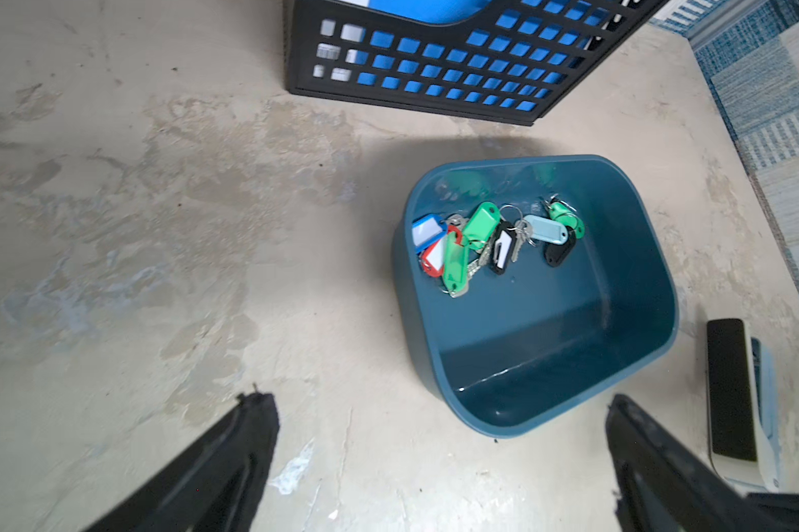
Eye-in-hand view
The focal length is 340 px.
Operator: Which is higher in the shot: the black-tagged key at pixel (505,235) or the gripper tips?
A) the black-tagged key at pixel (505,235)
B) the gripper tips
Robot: A)
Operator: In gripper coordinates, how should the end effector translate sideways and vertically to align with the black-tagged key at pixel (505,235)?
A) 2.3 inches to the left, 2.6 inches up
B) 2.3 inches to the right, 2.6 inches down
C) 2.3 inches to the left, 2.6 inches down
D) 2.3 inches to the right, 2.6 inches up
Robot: B)
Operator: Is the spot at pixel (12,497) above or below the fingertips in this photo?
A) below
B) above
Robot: A)
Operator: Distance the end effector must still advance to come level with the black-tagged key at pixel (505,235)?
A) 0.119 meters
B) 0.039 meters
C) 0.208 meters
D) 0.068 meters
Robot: C)
